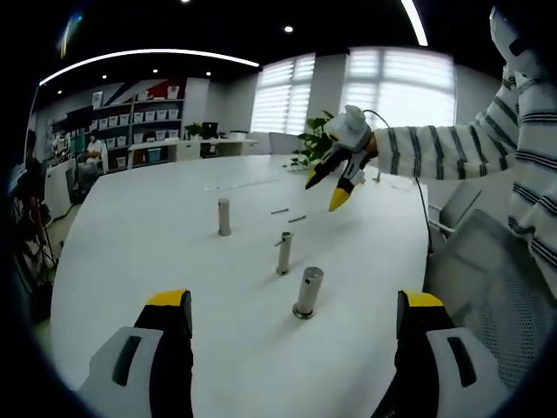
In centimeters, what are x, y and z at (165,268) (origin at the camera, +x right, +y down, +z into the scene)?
(-17.9, 7.9, 21.1)

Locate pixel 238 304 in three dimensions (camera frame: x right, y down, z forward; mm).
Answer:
(-62, 105, 190)

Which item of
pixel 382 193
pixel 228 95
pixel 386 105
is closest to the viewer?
pixel 382 193

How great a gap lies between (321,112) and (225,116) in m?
3.540

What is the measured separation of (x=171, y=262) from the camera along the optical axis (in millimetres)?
225

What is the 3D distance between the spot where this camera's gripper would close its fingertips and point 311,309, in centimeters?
8.7

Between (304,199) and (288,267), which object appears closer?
(288,267)

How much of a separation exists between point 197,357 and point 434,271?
433 millimetres

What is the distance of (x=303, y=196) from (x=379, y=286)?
1.250ft

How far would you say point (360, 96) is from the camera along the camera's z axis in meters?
2.250

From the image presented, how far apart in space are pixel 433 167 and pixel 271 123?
155.85 inches

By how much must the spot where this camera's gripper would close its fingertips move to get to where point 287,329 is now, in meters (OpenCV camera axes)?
(-0.007, 0.065, 0.054)

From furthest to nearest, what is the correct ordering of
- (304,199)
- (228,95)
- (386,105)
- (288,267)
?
(228,95), (386,105), (304,199), (288,267)

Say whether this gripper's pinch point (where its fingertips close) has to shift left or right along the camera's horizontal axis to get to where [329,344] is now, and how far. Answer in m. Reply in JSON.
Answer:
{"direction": "right", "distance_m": 0.036}

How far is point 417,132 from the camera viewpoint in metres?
0.276

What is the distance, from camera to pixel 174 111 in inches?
145.22

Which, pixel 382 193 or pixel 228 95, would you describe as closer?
pixel 382 193

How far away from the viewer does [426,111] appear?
5.519ft

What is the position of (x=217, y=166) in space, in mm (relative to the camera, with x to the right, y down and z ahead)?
(-362, -228, 831)

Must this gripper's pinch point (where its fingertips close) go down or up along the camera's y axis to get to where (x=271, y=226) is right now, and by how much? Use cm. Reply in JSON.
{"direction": "up", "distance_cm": 3.2}

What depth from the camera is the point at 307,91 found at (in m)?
2.894

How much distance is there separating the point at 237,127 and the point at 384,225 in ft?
16.521

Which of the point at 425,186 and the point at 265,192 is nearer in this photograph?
the point at 265,192

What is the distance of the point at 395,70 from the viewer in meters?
1.758

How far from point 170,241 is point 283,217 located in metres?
0.248

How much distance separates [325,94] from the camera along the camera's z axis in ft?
8.408

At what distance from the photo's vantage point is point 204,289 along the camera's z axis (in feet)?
0.651
